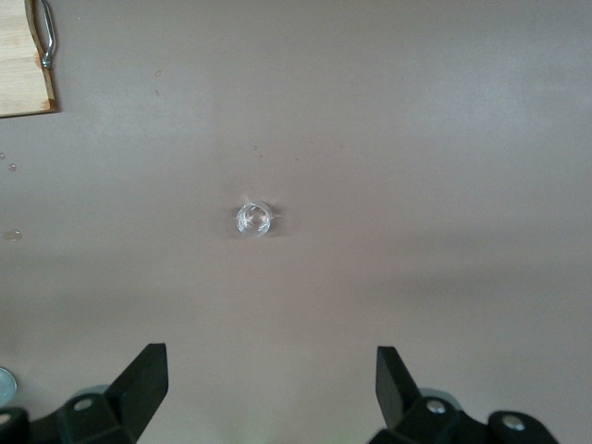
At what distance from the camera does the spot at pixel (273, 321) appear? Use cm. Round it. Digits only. 60
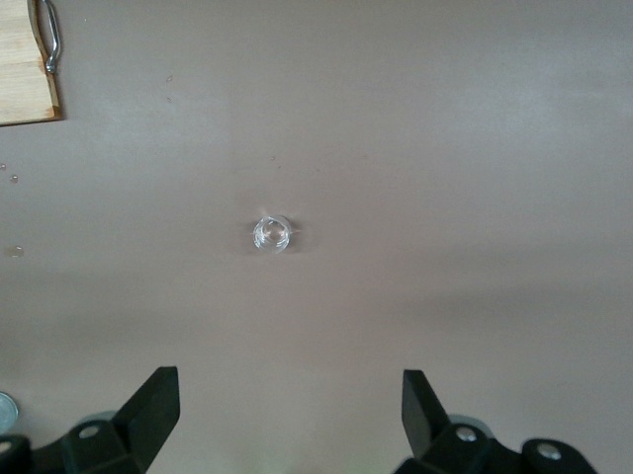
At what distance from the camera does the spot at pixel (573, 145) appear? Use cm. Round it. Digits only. 55
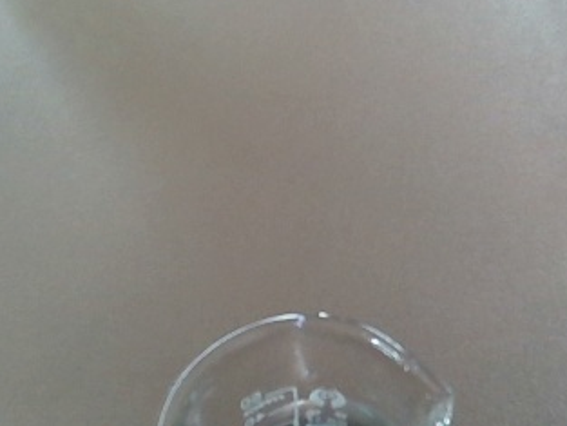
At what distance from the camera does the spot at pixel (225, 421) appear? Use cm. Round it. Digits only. 17
